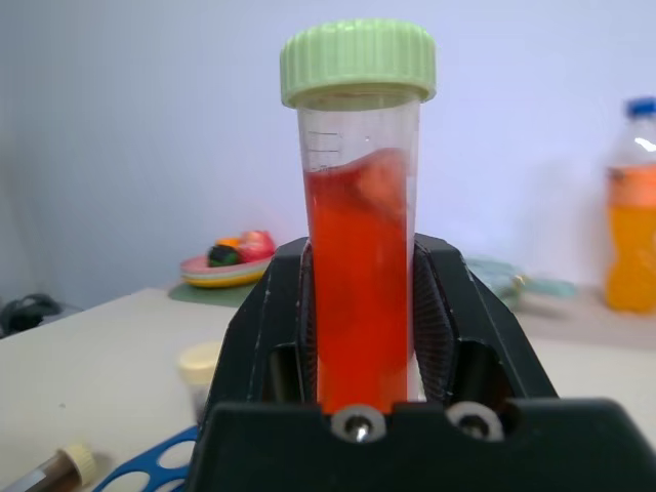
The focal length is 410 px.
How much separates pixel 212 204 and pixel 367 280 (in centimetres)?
83.4

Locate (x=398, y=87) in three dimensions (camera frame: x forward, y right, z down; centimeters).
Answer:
(7.5, 1.4, -2.9)

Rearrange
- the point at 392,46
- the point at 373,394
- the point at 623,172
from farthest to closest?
1. the point at 623,172
2. the point at 373,394
3. the point at 392,46

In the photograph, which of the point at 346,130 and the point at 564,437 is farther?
the point at 346,130

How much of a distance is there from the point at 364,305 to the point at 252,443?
1.59 inches

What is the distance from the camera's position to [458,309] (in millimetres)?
70

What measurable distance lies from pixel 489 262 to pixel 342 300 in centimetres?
52.8

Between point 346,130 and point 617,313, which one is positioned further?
point 617,313

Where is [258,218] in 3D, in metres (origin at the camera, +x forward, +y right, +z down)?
(0.837, -0.131, -0.055)

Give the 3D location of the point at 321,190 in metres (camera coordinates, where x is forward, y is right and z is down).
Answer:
(0.084, 0.000, -0.012)

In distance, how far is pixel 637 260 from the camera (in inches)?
19.20

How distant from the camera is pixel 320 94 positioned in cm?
7.6

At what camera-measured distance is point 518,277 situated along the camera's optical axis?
1.620 ft

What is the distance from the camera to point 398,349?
94 millimetres

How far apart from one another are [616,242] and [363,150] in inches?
21.52

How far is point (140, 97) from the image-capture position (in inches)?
34.99

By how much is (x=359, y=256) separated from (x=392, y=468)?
4.3 centimetres

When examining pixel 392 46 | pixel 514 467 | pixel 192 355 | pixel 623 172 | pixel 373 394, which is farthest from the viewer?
pixel 623 172

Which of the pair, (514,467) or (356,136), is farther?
(356,136)

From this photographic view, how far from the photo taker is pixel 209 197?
876 mm

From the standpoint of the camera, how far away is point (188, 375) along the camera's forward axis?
0.238m

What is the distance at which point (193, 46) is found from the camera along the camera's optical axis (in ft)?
2.631
